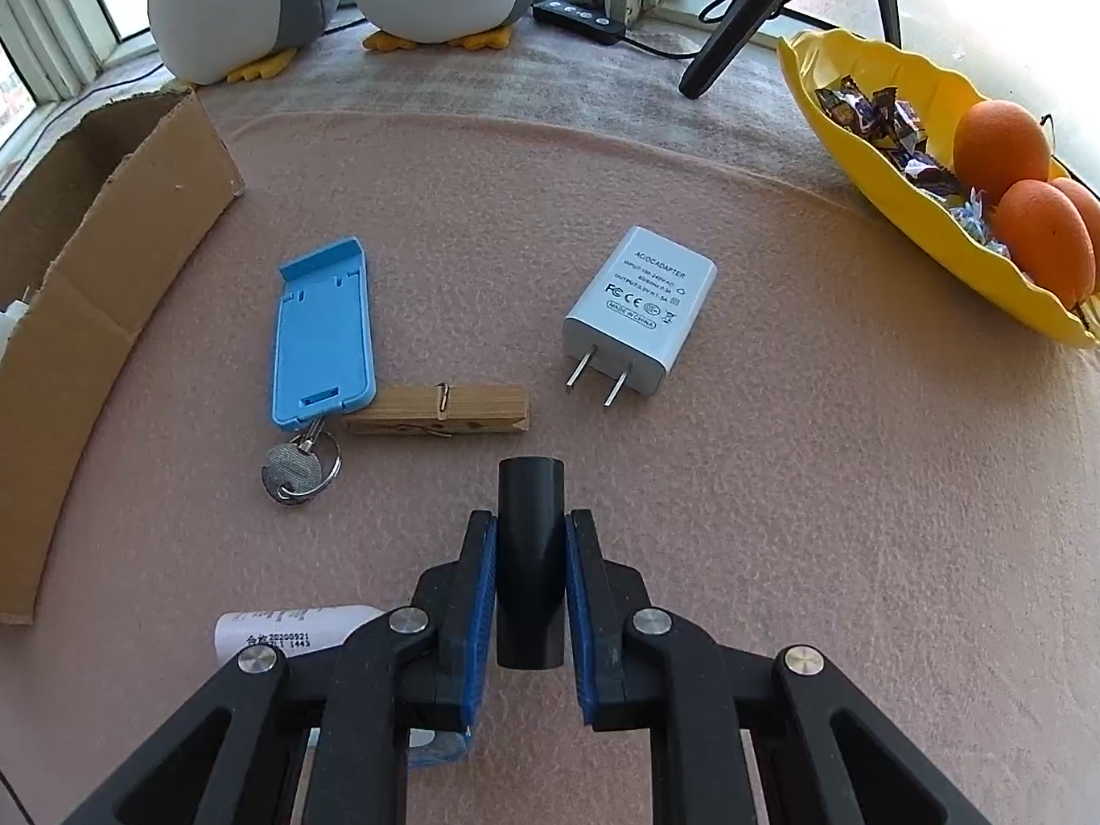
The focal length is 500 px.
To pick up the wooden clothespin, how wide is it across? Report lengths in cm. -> ~1.6 cm
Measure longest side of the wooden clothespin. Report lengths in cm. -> ~5.4 cm
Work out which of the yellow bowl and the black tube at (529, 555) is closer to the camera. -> the black tube
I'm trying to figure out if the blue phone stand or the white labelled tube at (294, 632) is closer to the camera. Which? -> the white labelled tube
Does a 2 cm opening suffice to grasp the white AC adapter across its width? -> no
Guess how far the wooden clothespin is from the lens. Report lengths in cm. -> ~14.8 cm
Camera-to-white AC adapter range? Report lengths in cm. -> ~14.7 cm
